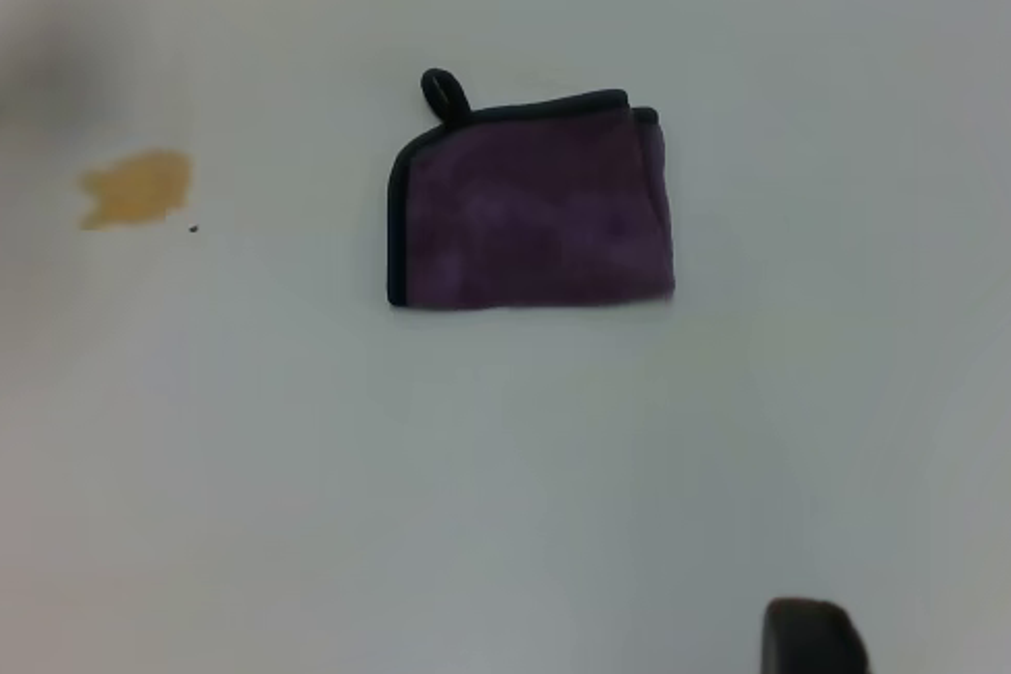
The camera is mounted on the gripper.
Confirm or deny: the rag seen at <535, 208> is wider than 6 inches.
Nope.

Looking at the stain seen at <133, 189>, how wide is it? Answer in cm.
roughly 4.8 centimeters

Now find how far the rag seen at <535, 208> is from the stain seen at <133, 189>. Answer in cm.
About 19.1 centimeters apart.

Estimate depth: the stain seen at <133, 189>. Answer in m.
Looks like 0.595 meters.

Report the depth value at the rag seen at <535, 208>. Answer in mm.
I'd say 574 millimeters.

